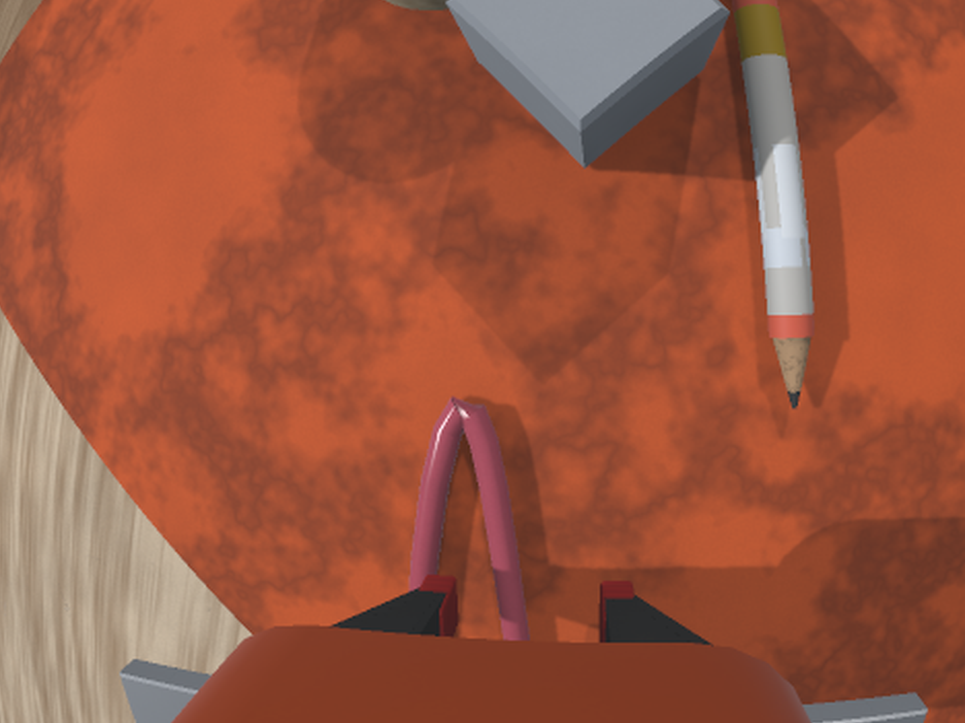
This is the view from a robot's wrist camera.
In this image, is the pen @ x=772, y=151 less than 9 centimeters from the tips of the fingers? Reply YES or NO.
NO
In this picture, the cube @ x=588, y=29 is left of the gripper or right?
right
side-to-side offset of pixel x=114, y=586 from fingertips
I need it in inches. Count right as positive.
-5.3
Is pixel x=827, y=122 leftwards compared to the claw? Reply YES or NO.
NO
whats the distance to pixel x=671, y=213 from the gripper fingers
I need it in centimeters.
9.4
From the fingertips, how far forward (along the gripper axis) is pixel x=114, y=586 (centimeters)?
1.7
